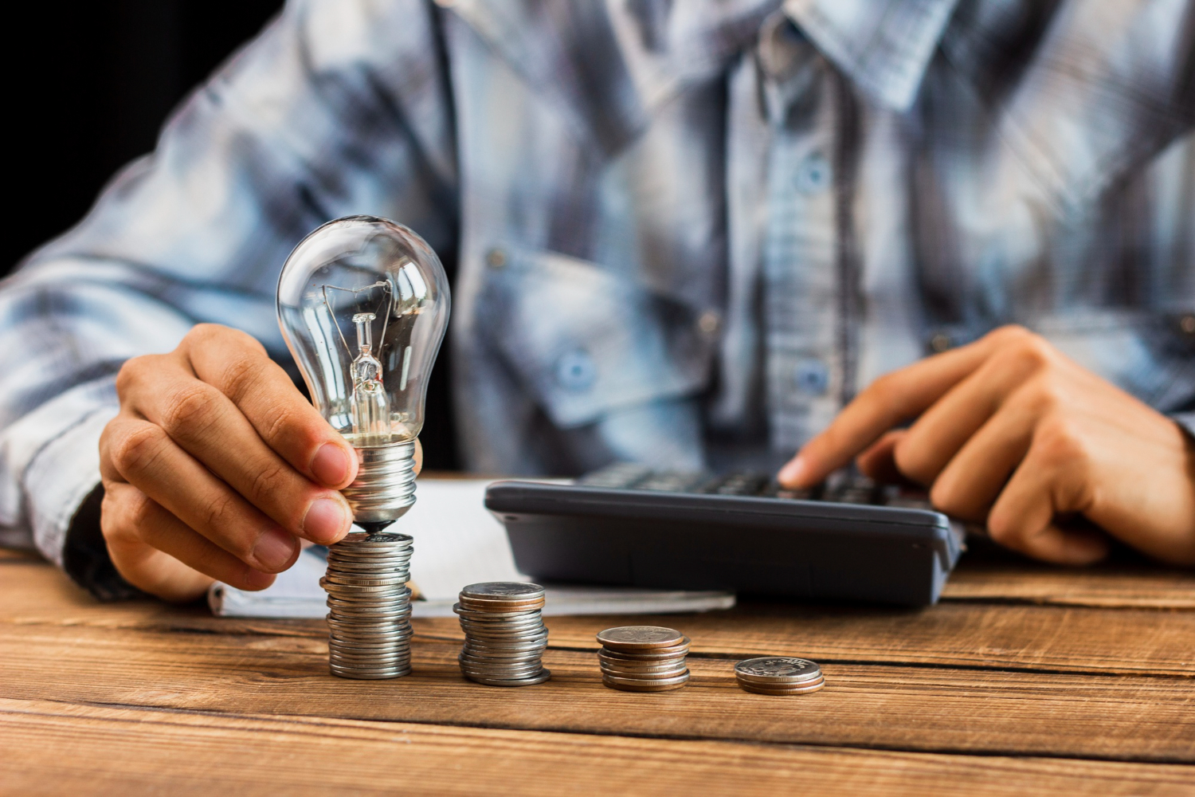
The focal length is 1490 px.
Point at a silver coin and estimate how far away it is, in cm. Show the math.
Position in the image: (640, 637)
Edges: (597, 638), (685, 637)
Size in the image = sqrt((685 - 597)^2 + (638 - 637)^2) = 88 px
Actual size ≈ 2.7 cm
Depth = focal length * actual size / size in the image = 1490 * 2.7 / 88 = 45.7 cm
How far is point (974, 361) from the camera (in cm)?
63.9
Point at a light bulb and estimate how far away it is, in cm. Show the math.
Position in the image: (367, 346)
Edges: (353, 217), (386, 524)
Size in the image = sqrt((386 - 353)^2 + (524 - 217)^2) = 309 px
Actual size ≈ 10.0 cm
Depth = focal length * actual size / size in the image = 1490 * 10.0 / 309 = 48.2 cm
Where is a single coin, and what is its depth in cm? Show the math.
Position in the image: (777, 669)
Edges: (735, 669), (820, 669)
Size in the image = 820 - 735 = 85 px
Actual size ≈ 2.6 cm
Depth = focal length * actual size / size in the image = 1490 * 2.6 / 85 = 45.6 cm
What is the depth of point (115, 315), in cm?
75.9
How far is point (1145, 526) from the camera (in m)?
0.596
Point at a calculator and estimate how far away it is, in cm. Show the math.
Position in the image: (729, 535)
Edges: (485, 503), (962, 550)
Size in the image = sqrt((962 - 485)^2 + (550 - 503)^2) = 479 px
Actual size ≈ 17.1 cm
Depth = focal length * actual size / size in the image = 1490 * 17.1 / 479 = 53.2 cm
